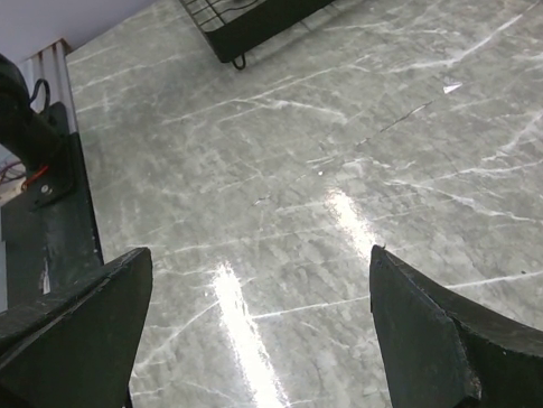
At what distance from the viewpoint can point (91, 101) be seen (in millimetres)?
670

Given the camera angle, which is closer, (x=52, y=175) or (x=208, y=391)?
(x=208, y=391)

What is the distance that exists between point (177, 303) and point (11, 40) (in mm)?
638

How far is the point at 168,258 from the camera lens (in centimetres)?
46.1

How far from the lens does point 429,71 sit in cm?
47.8

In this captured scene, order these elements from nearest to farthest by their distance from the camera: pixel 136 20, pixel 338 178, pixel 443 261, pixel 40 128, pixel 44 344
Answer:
pixel 44 344, pixel 443 261, pixel 338 178, pixel 40 128, pixel 136 20

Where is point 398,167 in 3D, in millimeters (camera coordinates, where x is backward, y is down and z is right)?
(-427, -35, 123)

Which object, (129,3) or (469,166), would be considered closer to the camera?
(469,166)

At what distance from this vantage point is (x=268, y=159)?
48.8 centimetres

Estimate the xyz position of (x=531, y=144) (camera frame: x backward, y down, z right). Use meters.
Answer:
(-0.393, -0.054, 0.235)

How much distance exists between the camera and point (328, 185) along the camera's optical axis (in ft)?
1.451

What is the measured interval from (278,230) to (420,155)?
156 millimetres

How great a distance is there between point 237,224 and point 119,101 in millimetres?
317

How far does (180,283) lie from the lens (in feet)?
1.445

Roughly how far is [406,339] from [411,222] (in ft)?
0.995

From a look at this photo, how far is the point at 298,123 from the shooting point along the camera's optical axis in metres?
0.501

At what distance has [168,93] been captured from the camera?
61.3 centimetres

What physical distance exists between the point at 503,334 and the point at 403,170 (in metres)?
0.363

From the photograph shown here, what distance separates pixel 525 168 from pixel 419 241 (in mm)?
114

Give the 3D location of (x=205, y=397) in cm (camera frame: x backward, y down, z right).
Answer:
(-37.1, 16.3, -5.6)

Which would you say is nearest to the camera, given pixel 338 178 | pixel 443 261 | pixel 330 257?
pixel 443 261

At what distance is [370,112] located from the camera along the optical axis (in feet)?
1.556

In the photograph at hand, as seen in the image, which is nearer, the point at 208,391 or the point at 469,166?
the point at 208,391
